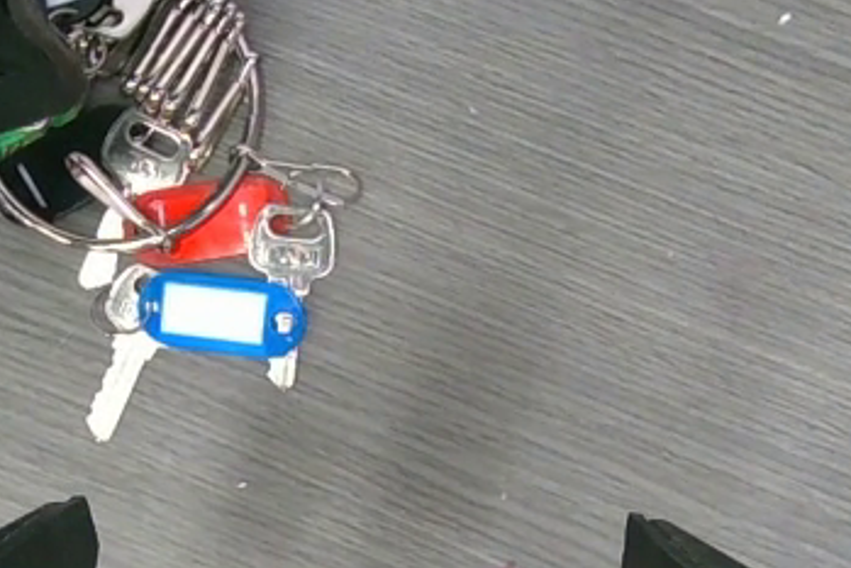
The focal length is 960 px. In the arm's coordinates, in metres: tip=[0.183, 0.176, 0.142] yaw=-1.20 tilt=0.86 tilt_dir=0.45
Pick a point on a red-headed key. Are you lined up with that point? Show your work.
Red-headed key: at (223, 235)
Going straight down, the gripper lands at: (396, 478)
Offset right in the image ~ -0.050 m
Offset up in the image ~ 0.070 m
Image right, in the arm's axes = (cos(yaw), sin(yaw)) = (cos(-1.20), sin(-1.20)) = (0.362, -0.932)
Image up, in the arm's axes = (-sin(yaw), cos(yaw)) = (0.932, 0.362)
Move = offset right * image right + offset up * image up = -0.050 * (0.362, -0.932) + 0.070 * (0.932, 0.362) = (0.047, 0.072) m
New position = tip + move = (0.183, 0.176) + (0.047, 0.072) = (0.230, 0.248) m
Distance to move = sqrt(0.047**2 + 0.072**2) = 0.086 m
Lined up (within 0.02 m)? 0.086 >= 0.02, so no
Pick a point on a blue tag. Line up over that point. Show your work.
Blue tag: at (196, 313)
Going straight down, the gripper lands at: (396, 478)
Offset right in the image ~ -0.057 m
Offset up in the image ~ 0.047 m
Image right, in the arm's axes = (cos(yaw), sin(yaw)) = (cos(-1.20), sin(-1.20)) = (0.362, -0.932)
Image up, in the arm's axes = (-sin(yaw), cos(yaw)) = (0.932, 0.362)
Move = offset right * image right + offset up * image up = -0.057 * (0.362, -0.932) + 0.047 * (0.932, 0.362) = (0.023, 0.070) m
New position = tip + move = (0.183, 0.176) + (0.023, 0.070) = (0.206, 0.246) m
Distance to move = sqrt(0.023**2 + 0.070**2) = 0.074 m
Lined up to begin with (within 0.02 m)? 0.074 >= 0.02, so no
